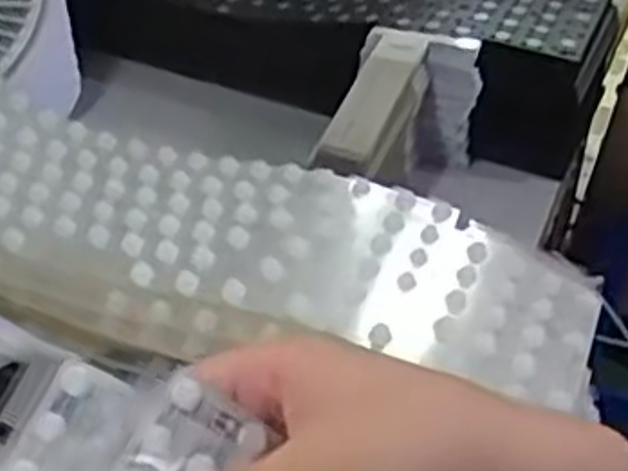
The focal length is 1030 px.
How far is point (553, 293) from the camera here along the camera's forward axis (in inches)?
19.15

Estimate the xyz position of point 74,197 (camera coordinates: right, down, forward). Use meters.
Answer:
(-0.124, -0.020, 0.538)

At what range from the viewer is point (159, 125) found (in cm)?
72.1

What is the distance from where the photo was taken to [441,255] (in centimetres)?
49.7

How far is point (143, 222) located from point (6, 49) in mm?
182

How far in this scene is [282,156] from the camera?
71.8 cm

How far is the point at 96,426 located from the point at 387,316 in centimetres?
14.1

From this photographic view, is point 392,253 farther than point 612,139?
No

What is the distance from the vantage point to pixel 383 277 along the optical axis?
1.553ft

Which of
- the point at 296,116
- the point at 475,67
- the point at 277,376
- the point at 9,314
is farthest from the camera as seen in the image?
the point at 296,116

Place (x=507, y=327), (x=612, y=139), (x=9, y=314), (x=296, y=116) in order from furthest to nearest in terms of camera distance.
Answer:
(x=612, y=139) > (x=296, y=116) > (x=9, y=314) > (x=507, y=327)

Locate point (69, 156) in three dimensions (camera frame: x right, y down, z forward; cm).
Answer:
(-13.5, -4.4, 57.0)

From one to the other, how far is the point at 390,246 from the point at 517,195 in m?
0.192

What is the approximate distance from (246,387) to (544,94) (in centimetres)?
31.8

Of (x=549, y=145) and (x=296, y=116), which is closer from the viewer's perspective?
(x=549, y=145)

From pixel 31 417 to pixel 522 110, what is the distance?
36.5 centimetres

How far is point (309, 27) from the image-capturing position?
66.7 cm

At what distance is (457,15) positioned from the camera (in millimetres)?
644

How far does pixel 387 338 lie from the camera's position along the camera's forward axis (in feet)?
1.484

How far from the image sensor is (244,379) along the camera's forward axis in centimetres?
38.2

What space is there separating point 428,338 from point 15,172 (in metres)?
0.246

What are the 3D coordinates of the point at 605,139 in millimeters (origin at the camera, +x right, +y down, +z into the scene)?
(331, -109, 1157)

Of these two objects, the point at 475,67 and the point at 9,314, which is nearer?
the point at 9,314
